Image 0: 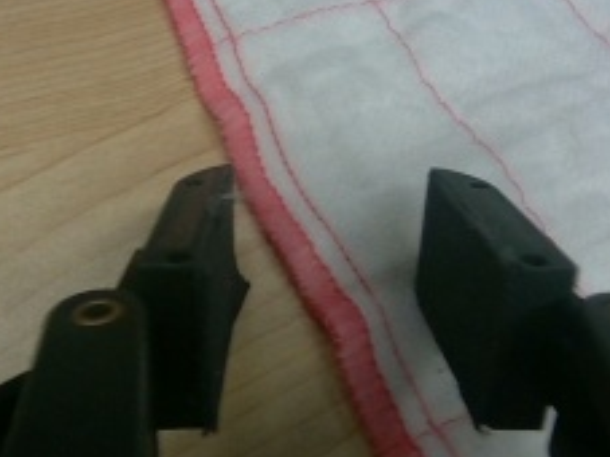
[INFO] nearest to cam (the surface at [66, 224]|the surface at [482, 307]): the surface at [482, 307]
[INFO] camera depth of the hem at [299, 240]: 11 centimeters
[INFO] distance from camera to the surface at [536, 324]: 7 centimeters
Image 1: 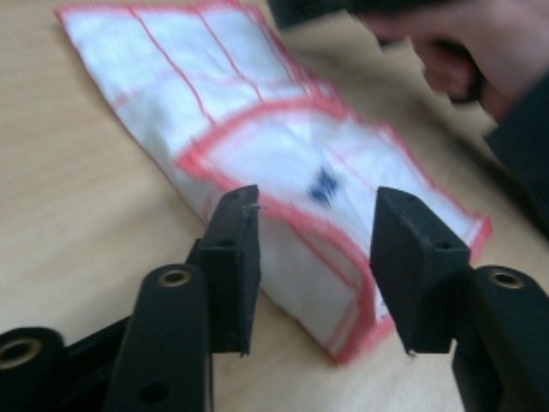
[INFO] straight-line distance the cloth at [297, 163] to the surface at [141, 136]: 9 centimeters
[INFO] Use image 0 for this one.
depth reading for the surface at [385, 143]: 13 centimeters
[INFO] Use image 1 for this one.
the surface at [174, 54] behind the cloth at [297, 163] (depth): 4 centimeters
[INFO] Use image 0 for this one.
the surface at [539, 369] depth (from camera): 7 centimeters
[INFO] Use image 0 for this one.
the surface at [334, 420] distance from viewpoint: 10 centimeters
